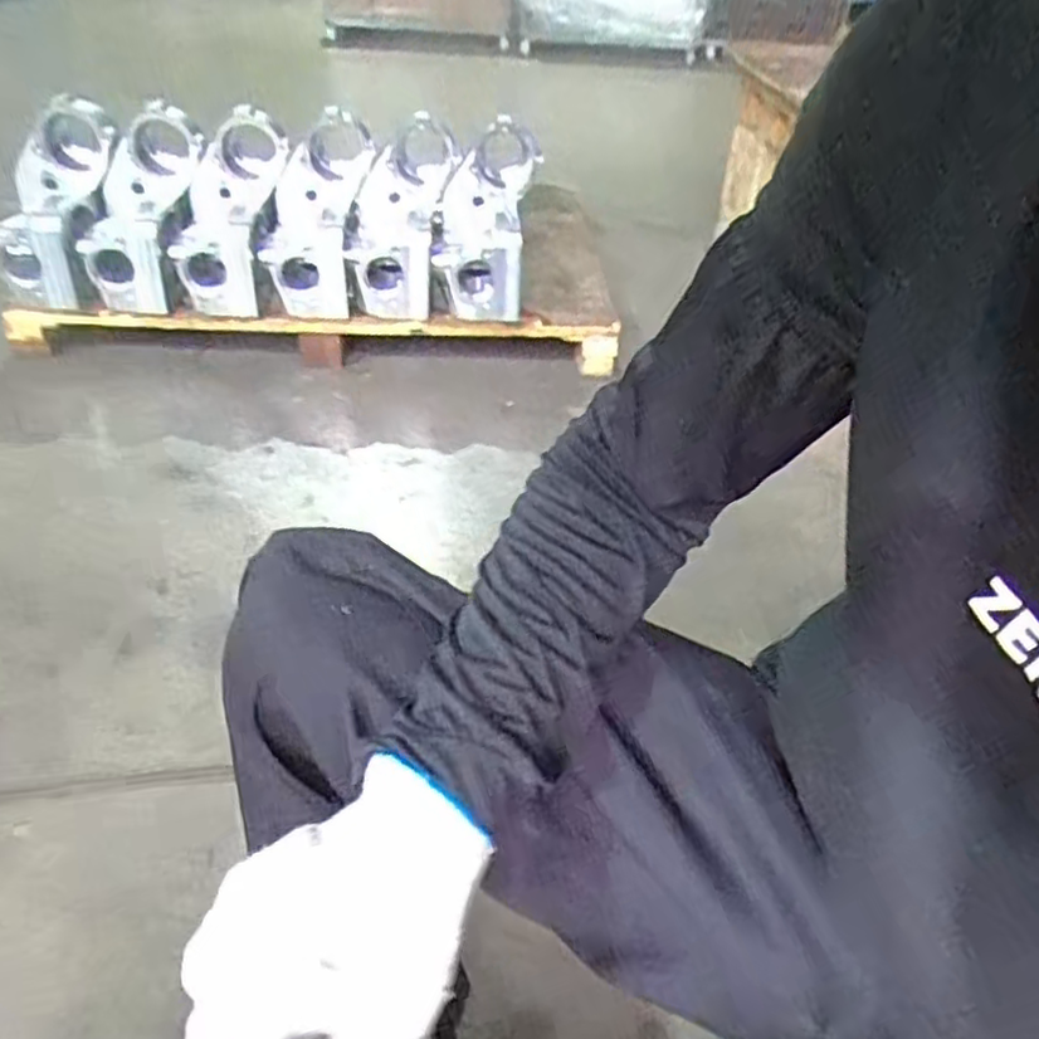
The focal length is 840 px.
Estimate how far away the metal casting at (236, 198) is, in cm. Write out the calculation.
Opposite edges: (247, 105), (207, 316)
Real size ≈ 41.8 cm
Apparent size = sqrt((247 - 207)^2 + (316 - 105)^2) = 215 px
Distance from the camera = focal length * real size / apparent size = 840 * 41.8 / 215 = 163.3 cm
